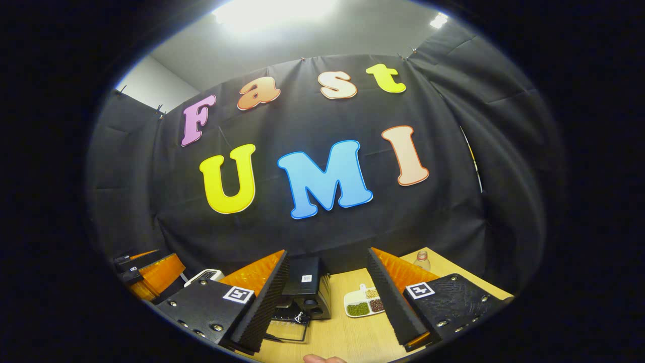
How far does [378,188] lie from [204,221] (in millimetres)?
790

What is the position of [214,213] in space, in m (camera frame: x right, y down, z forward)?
(-0.488, 0.141, 0.594)

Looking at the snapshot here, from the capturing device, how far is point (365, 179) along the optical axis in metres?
0.58

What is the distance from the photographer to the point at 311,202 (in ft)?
1.95

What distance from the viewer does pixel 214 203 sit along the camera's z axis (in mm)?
588

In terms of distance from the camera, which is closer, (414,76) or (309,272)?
(309,272)

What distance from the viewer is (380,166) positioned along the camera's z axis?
0.58 m

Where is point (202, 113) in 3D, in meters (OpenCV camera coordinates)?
(-0.627, -0.421, 0.576)

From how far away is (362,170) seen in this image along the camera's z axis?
58.3 cm

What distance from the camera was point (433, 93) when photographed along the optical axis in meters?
0.52

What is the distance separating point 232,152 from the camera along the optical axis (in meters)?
0.59

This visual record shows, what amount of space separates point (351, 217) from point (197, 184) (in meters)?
0.72

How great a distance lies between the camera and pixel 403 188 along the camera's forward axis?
58.0 cm

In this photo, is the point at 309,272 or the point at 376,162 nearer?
the point at 309,272

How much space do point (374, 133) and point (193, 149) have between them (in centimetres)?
83.9

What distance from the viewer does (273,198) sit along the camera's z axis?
601 mm

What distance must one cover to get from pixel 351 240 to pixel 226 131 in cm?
76.5

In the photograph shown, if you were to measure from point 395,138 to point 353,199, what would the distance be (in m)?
0.32

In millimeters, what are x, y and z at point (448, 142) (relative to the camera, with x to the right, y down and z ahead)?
(562, -218, 536)

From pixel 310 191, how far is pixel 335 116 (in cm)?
34.7

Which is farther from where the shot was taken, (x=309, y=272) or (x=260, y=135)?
(x=260, y=135)
